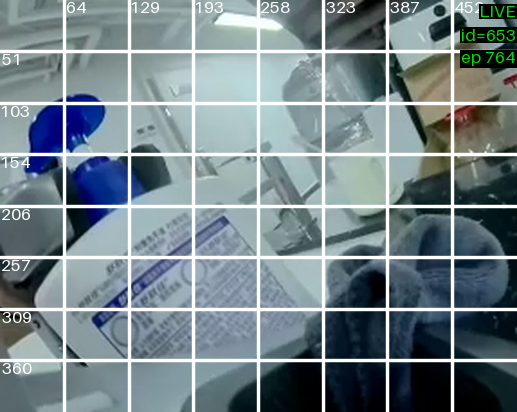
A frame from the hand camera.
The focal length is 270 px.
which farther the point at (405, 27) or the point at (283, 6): the point at (283, 6)
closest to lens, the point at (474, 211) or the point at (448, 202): the point at (474, 211)
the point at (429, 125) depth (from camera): 81 centimeters
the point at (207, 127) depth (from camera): 293 centimeters
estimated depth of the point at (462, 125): 70 centimeters
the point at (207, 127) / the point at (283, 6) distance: 144 centimeters
